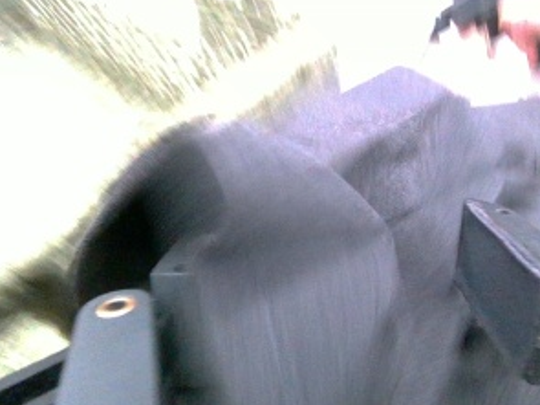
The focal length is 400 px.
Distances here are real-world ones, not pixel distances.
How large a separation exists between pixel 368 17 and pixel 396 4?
0.054 m

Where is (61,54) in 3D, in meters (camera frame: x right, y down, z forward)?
(-0.149, -0.107, 0.303)

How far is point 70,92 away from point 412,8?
35.8 centimetres

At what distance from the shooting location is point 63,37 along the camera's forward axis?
0.293 meters

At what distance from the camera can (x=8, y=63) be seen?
298mm

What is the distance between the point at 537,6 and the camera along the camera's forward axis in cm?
30.6

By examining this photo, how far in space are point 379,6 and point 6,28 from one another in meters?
0.342

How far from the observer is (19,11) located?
297mm

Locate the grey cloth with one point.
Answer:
[312,259]

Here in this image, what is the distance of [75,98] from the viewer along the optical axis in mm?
288

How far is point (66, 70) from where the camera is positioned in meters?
0.299

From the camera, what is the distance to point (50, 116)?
278mm

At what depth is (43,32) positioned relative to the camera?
30.2 cm

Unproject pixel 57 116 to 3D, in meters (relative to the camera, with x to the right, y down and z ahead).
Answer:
(-0.139, -0.057, 0.279)
